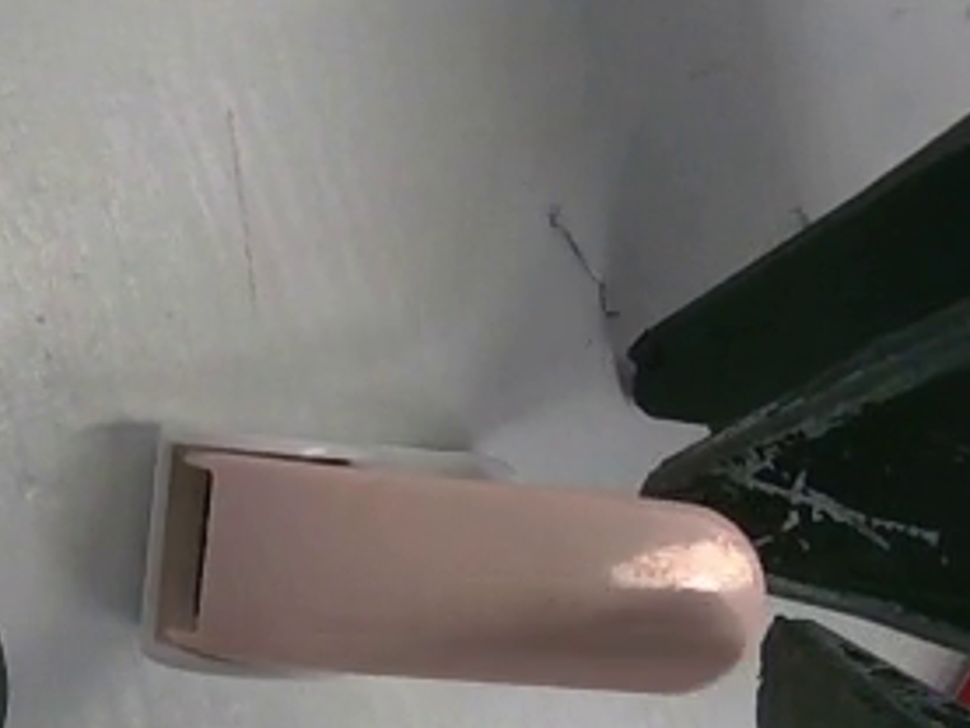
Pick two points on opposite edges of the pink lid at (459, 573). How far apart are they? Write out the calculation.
Actual span ≈ 7.0 cm
Edges: (150, 550), (765, 596)
Span in pixels = sqrt((765 - 150)^2 + (596 - 550)^2) = 617 px
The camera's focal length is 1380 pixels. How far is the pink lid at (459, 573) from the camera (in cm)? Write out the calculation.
Distance = focal length * actual span / span in pixels = 1380 * 7.0 / 617 = 15.7 cm
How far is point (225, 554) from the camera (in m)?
0.144
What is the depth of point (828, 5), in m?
0.245
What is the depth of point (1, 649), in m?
0.157
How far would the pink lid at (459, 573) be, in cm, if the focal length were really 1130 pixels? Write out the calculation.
Distance = focal length * actual span / span in pixels = 1130 * 7.0 / 617 = 12.8 cm
